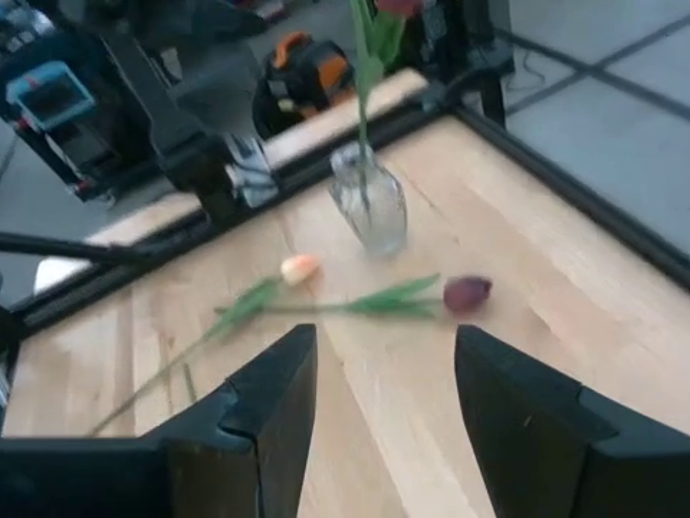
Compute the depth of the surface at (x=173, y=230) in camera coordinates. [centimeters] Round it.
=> 70
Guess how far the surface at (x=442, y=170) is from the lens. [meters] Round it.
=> 0.62
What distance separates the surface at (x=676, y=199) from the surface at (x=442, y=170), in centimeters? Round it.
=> 129
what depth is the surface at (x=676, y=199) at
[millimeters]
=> 1491
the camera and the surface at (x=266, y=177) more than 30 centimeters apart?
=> yes
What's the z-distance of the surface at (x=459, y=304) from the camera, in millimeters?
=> 448
